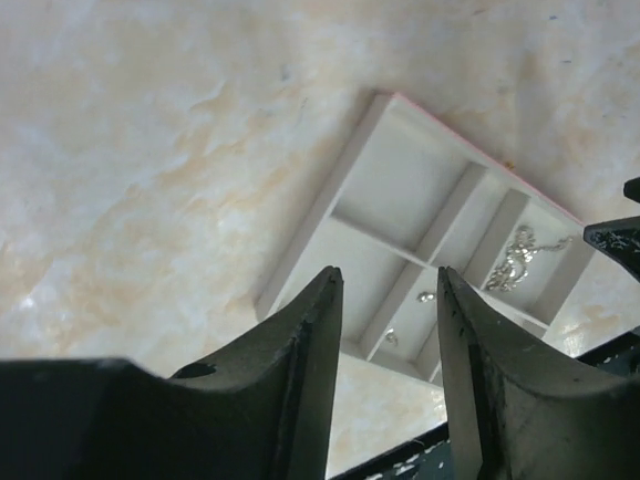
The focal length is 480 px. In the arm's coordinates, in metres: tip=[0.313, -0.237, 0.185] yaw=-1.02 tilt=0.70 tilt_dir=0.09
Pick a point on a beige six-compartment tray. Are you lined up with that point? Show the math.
Beige six-compartment tray: at (421, 208)
Spot straight below the gripper: (293, 182)
Error right in the picture ≈ 0.092 m
Error up in the picture ≈ -0.025 m
Picture right, in the arm's axes = (cos(yaw), sin(yaw)) = (cos(-1.02), sin(-1.02)) = (0.523, -0.852)
Picture up, in the arm's axes = (-sin(yaw), cos(yaw)) = (0.852, 0.523)
Move = error right · picture right + error up · picture up = 0.092 · (0.523, -0.852) + (-0.025) · (0.852, 0.523) = (0.027, -0.091) m
Goal = tip + move = (0.313, -0.237) + (0.027, -0.091) = (0.340, -0.328) m
Length of the move = √(0.027² + (-0.091)²) = 0.095 m
Lined up (within 0.02 m)? 0.095 ≥ 0.02, so no
